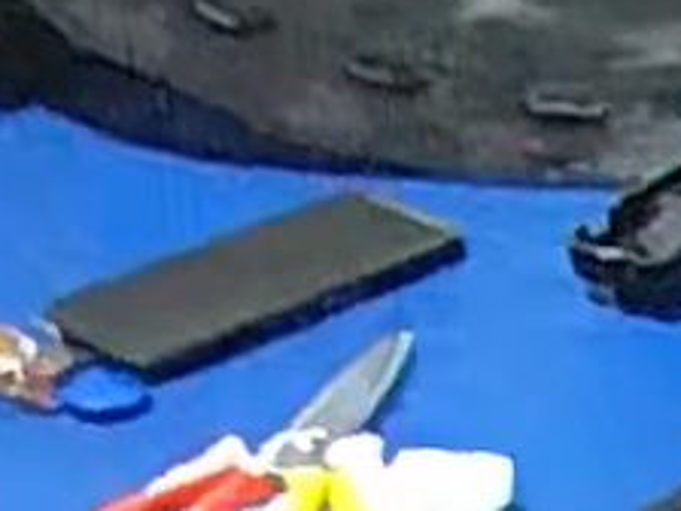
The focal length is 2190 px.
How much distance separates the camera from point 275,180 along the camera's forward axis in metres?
1.004

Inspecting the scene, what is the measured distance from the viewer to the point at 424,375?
822mm

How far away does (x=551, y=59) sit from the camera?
1116 mm

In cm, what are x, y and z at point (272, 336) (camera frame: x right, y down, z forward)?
(-2.7, 3.2, 87.3)

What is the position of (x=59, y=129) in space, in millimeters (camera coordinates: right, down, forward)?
(-136, -61, 1094)

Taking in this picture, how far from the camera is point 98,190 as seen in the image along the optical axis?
1081mm

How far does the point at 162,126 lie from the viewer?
104.8cm

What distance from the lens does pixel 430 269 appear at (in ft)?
3.062

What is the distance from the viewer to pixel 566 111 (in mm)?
1085

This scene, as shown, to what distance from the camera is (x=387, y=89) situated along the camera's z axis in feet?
3.463

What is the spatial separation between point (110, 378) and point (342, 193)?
18.4 cm

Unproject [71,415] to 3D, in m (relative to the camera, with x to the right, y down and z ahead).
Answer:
(-0.099, 0.059, 0.826)

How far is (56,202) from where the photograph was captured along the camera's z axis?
1.111 metres
